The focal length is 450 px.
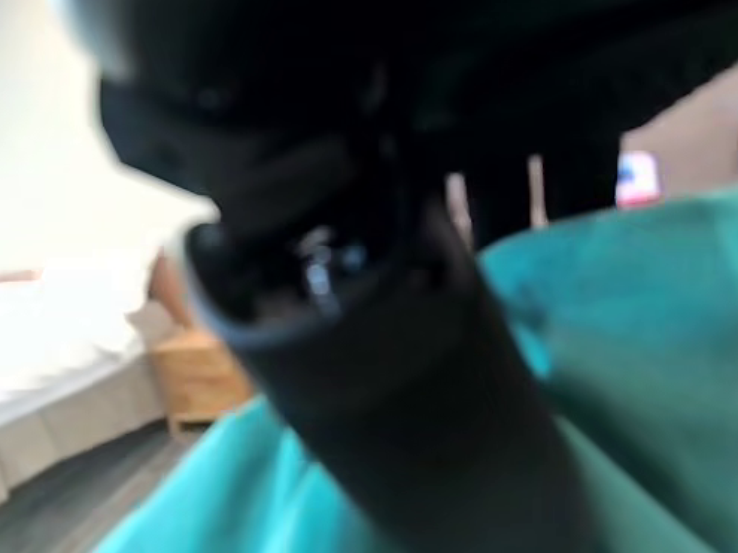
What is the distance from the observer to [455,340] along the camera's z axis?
6.3 centimetres

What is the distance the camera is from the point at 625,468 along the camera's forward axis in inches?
3.33

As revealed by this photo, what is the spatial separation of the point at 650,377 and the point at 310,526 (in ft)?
0.222

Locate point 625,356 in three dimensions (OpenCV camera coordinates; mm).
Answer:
(50, 16, 87)

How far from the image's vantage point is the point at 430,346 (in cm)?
6.2

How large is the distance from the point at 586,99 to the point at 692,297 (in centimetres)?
4.9

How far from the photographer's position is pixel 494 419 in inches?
2.66

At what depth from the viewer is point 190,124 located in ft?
0.191

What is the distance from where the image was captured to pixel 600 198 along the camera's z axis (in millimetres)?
103

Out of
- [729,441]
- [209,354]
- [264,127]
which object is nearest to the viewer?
[264,127]

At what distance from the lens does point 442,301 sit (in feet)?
0.199

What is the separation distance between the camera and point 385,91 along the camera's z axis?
0.060 meters

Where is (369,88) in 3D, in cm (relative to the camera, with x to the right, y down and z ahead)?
(0.0, -2.5, 5.9)

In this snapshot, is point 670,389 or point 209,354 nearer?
point 670,389

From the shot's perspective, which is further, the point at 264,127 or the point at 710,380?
the point at 710,380

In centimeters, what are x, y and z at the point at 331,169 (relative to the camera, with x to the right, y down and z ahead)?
(-0.5, -1.5, 6.1)

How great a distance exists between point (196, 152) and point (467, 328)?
0.044 metres

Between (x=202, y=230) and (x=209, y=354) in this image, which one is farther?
(x=209, y=354)

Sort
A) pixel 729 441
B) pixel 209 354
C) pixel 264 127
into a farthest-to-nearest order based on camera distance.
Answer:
pixel 209 354 → pixel 729 441 → pixel 264 127

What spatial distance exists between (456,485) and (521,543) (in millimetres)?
17

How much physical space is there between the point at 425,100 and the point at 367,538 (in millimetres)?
70

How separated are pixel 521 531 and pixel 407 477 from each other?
0.022 meters

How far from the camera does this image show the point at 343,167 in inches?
2.40
